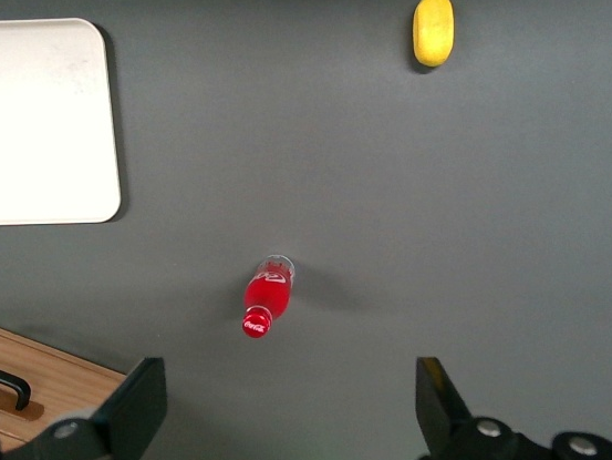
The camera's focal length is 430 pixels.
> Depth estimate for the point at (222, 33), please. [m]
about 0.560 m
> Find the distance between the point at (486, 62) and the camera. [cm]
about 55.9 cm
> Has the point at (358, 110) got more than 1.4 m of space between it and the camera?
no
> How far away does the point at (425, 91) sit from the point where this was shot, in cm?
about 56.8 cm
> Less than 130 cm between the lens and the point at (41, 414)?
yes
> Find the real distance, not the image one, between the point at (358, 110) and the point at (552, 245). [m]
about 0.340 m
